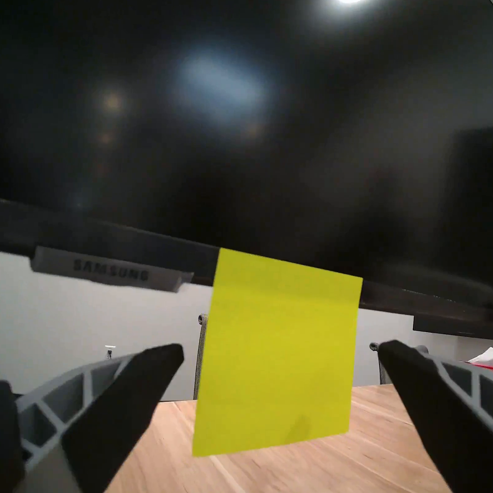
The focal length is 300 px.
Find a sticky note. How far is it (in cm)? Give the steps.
Pixel: (280, 334)
Endpoints: (269, 446), (289, 262)
Size in the image = √((289 - 269)² + (446 - 262)²) = 185 px
Real size ≈ 7.5 cm
Distance from the camera = focal length × real size / size in the image = 300 × 7.5 / 185 = 12.2 cm
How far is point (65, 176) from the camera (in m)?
0.079
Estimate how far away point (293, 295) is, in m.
0.126
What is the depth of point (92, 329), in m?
2.120
